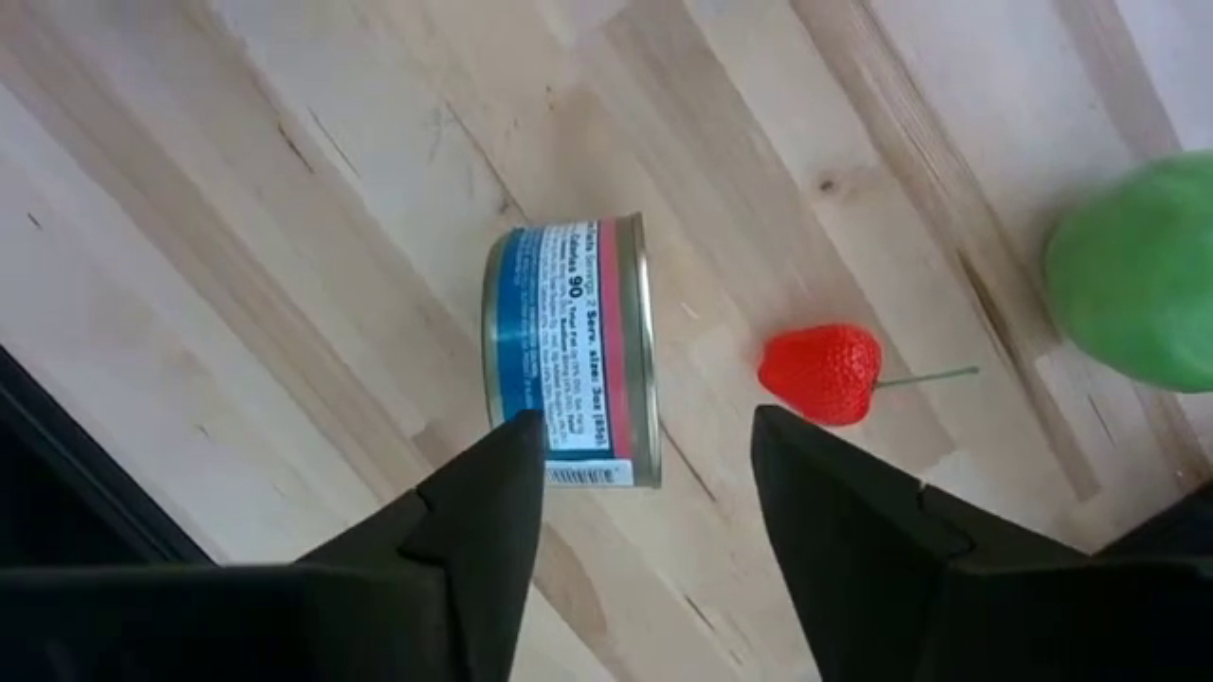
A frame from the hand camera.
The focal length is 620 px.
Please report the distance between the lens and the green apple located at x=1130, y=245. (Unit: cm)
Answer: Close to 19.3 cm.
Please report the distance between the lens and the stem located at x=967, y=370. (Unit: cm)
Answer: Close to 24.6 cm.
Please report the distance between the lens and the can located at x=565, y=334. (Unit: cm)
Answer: Close to 15.7 cm.
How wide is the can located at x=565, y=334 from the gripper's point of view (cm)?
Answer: I'd say 4.4 cm.
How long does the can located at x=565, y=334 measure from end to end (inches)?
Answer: around 2.9 in
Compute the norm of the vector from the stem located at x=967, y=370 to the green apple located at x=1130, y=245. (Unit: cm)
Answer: My estimate is 7.1 cm.
